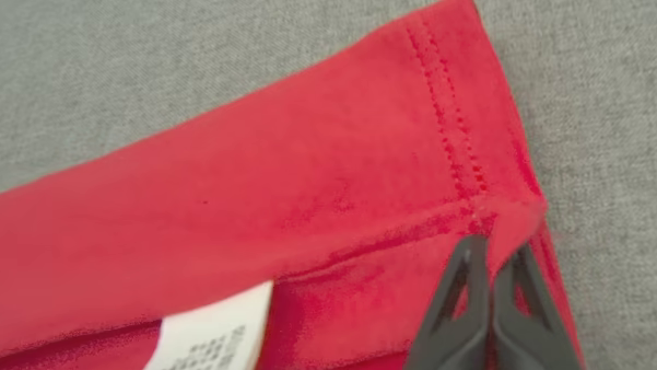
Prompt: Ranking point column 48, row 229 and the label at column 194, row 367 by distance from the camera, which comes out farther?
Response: point column 48, row 229

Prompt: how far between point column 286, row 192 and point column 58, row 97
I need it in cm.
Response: 12.3

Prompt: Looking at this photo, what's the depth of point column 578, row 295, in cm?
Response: 10.7

